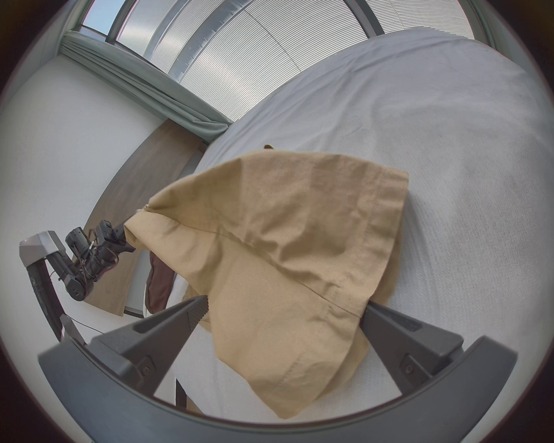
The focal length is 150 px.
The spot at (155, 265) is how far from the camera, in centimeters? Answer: Around 43.9 cm.
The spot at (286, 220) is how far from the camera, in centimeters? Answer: Around 11.7 cm.
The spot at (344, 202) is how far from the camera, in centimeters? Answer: Around 10.2 cm.
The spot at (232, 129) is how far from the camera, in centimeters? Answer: Around 89.1 cm.
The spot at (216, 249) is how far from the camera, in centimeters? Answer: Around 19.2 cm.
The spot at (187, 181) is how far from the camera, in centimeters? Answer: Around 18.3 cm.
